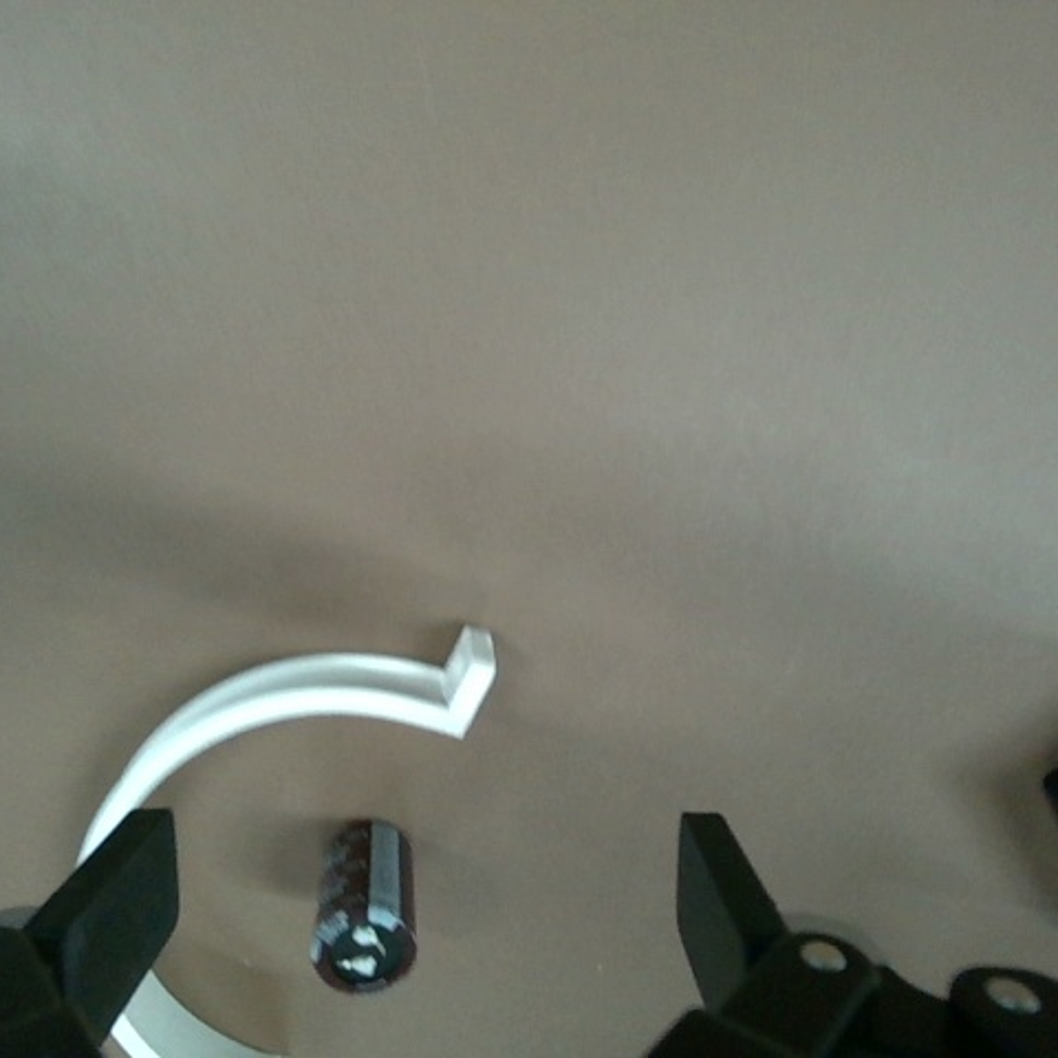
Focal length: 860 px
Measured along its longest side, the capacitor is about 5.0cm.
To grasp the capacitor, the gripper must open about 2.7cm.
